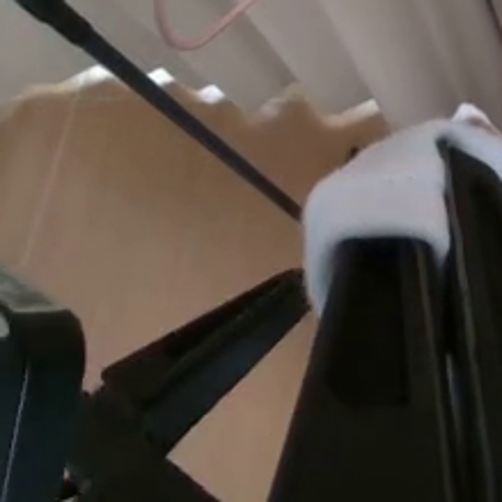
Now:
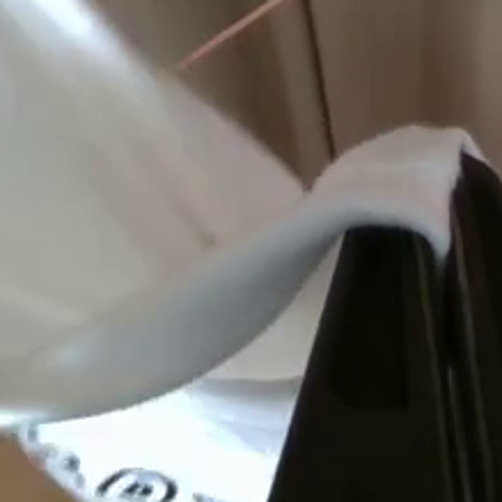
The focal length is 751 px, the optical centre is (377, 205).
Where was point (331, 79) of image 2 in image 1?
out of view
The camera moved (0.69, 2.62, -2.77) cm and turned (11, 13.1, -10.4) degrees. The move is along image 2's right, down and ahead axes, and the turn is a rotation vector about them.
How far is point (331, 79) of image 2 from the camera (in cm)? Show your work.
Match in image 1: out of view, so can't triangulate
Estimated depth ≈ 94.1 cm
